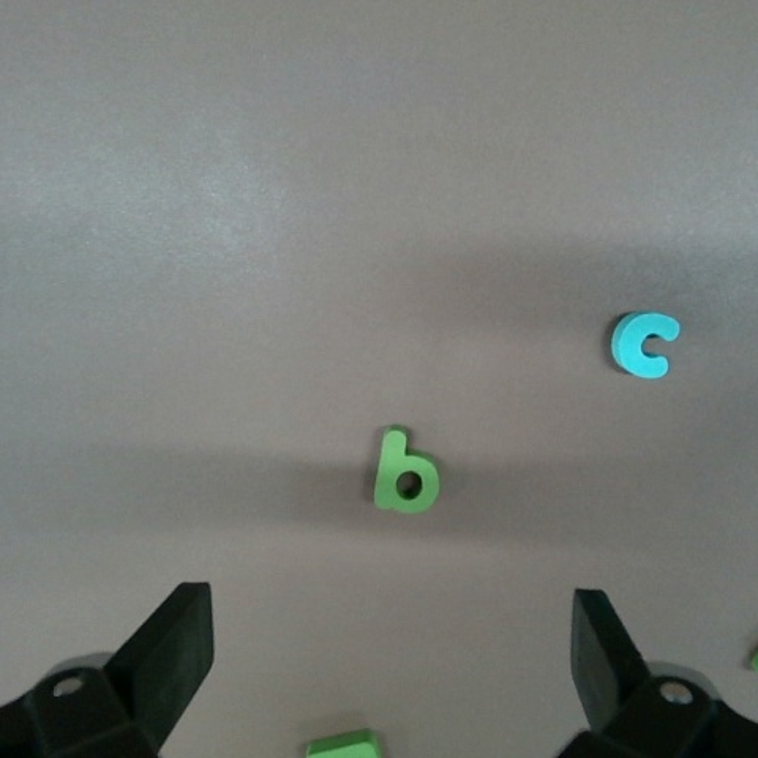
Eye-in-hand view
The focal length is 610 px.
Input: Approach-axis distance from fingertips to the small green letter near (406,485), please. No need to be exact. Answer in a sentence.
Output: Projected onto the approach axis, the distance from the fingertips to the small green letter near (406,485) comes to 8 centimeters.
